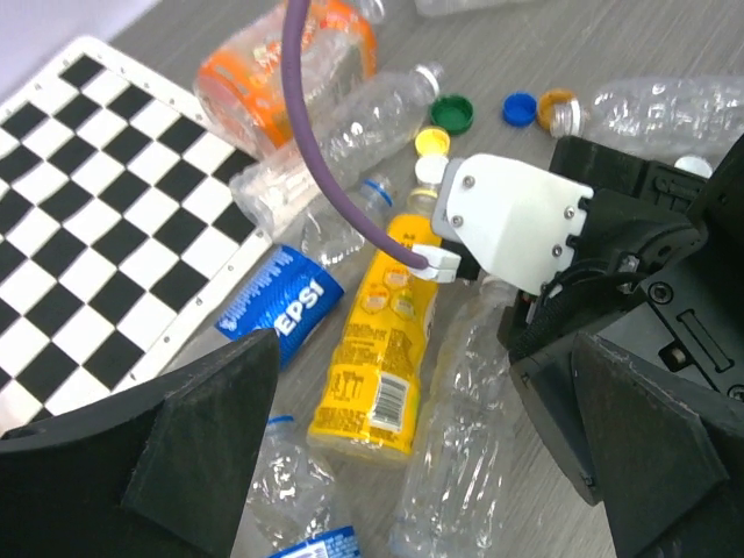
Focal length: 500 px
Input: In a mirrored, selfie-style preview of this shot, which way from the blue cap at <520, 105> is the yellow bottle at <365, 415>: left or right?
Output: Right.
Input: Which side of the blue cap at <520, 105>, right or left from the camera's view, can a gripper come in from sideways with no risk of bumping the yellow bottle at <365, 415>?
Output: Right.
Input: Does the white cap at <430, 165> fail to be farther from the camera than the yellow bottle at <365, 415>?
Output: No.
